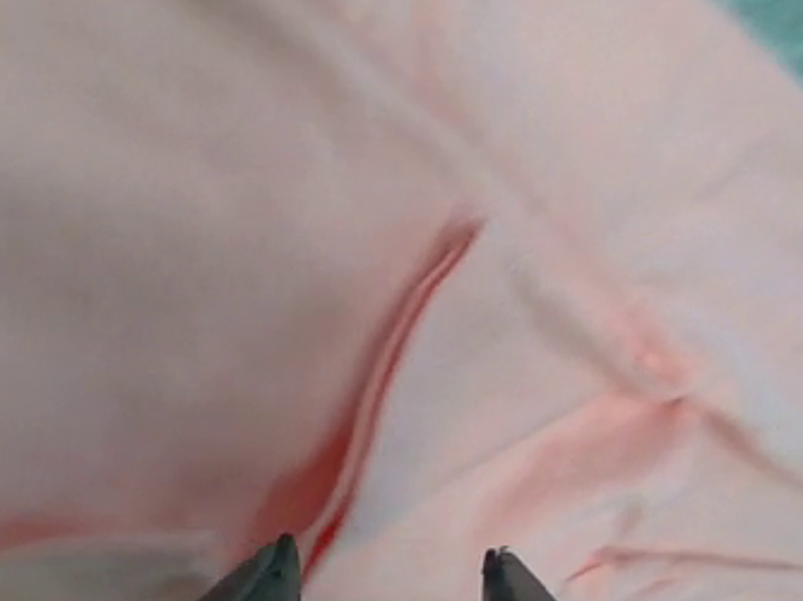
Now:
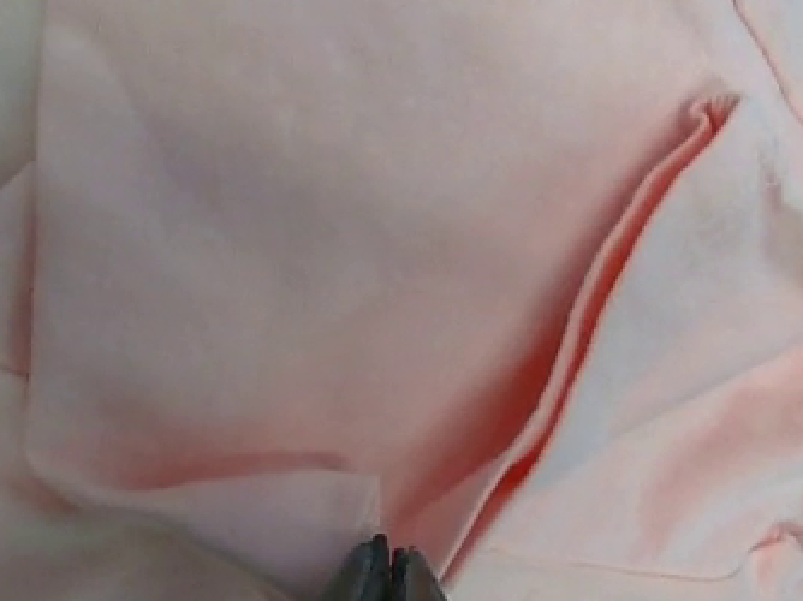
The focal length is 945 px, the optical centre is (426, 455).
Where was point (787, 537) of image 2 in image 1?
[607, 561]
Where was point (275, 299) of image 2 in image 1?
[114, 419]
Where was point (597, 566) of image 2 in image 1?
out of view
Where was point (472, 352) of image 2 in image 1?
[288, 441]
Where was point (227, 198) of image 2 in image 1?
[65, 348]
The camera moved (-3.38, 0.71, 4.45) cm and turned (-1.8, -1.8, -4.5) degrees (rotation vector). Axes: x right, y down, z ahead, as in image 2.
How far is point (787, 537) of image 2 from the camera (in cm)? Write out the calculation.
Match in image 1: (607, 561)
Lens distortion: small
Corrected for the turn = (607, 561) rotated by (1.8, 1.8, 4.5) degrees = (630, 547)
Disparity in x = 630 − 787 = -157 px
Pixels from centre = 630 − 426 = 204 px
Depth = (focal length × move right − pixels from centre × move ahead) / disparity = (945 × (-3.38) − 204 × 4.45) / (-157) = (-3194.1 − 907.8) / (-157) = -4101.9 / (-157) = 26.1 cm
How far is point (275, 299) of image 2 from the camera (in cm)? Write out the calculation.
Match in image 1: (114, 419)
Lens distortion: small
Corrected for the turn = (114, 419) rotated by (1.8, 1.8, 4.5) degrees = (151, 367)
Disparity in x = 151 − 275 = -124 px
Pixels from centre = 151 − 426 = -275 px
Depth = (focal length × move right − pixels from centre × move ahead) / disparity = (945 × (-3.38) − (-275) × 4.45) / (-124) = (-3194.1 − (-1223.75)) / (-124) = -1970.35 / (-124) = 15.9 cm
